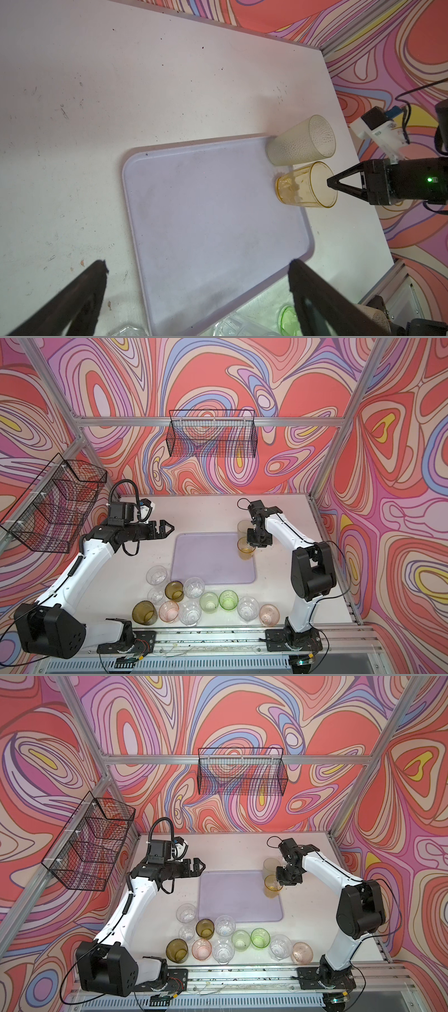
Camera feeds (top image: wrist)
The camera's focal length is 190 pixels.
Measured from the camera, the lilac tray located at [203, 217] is 33.2 centimeters away.
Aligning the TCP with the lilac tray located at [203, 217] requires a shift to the right.
